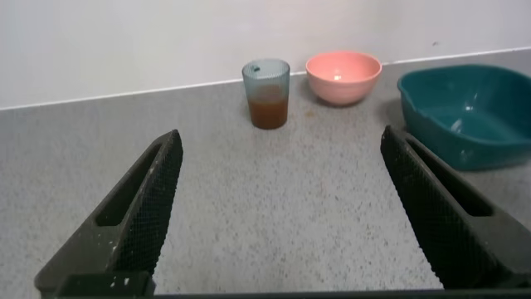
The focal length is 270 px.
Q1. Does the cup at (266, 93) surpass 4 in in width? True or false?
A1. false

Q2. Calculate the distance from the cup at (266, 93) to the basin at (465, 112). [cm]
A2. 37.2 cm

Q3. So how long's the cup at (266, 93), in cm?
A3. 13.0 cm

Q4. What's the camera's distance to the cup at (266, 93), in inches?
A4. 17.9 in

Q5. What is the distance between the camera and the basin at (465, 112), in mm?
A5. 491 mm

